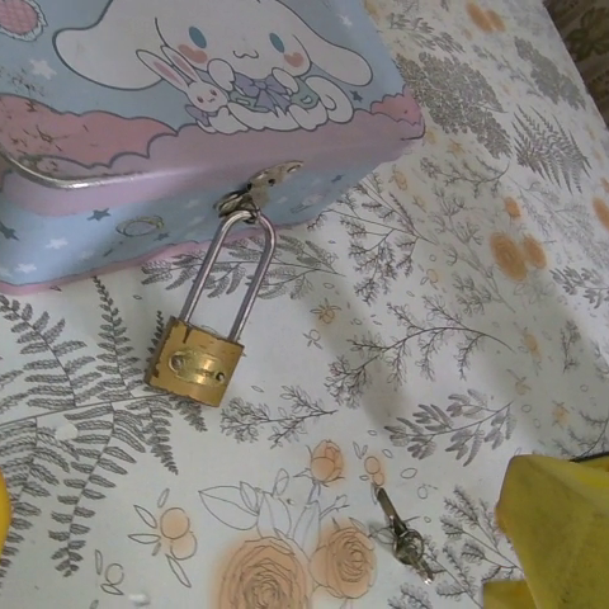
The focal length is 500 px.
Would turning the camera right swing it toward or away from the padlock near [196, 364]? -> away from
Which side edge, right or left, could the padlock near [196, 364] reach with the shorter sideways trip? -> left
